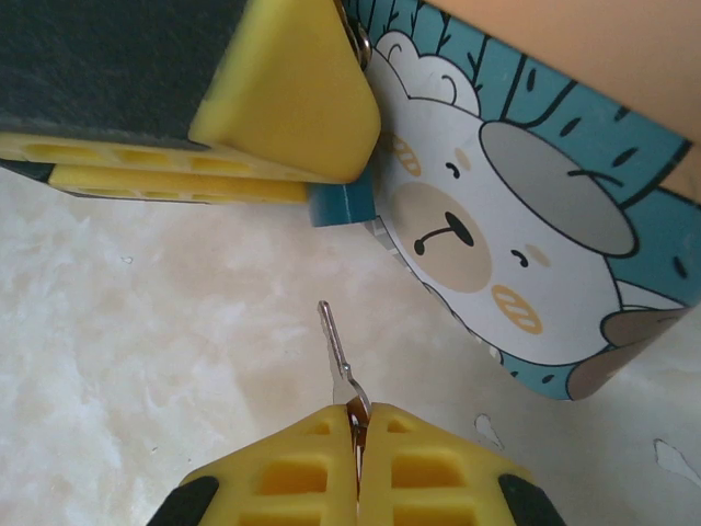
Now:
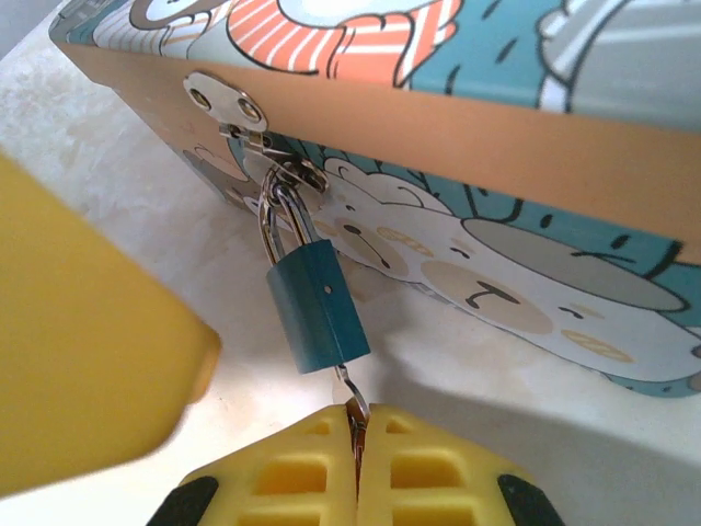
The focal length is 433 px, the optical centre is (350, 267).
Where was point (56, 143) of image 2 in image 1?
hidden
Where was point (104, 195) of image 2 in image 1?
hidden
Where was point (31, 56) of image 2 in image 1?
out of view
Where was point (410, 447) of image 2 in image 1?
on the gripper
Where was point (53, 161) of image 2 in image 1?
hidden
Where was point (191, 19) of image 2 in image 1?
out of view
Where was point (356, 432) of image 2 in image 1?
on the gripper
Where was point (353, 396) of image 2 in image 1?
on the gripper
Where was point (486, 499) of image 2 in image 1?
on the gripper
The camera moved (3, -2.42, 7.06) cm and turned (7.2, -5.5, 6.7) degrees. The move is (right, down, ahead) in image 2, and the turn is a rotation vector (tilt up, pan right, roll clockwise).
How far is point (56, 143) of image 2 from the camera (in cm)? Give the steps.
In image 1: hidden, so can't triangulate
Estimated depth: about 27.3 cm
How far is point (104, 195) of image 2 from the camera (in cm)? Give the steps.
In image 1: hidden, so can't triangulate
Estimated depth: about 21.2 cm
